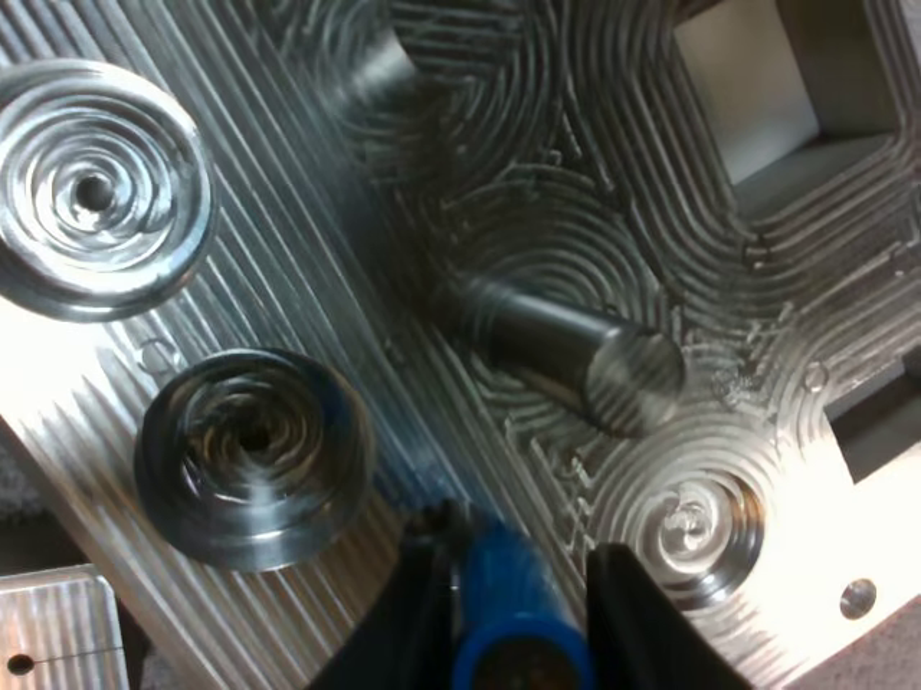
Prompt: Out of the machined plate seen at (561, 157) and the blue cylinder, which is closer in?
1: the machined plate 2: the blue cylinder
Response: 2: the blue cylinder

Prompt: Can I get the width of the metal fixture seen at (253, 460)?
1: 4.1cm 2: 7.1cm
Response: 1: 4.1cm

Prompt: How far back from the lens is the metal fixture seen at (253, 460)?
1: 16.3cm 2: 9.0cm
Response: 1: 16.3cm

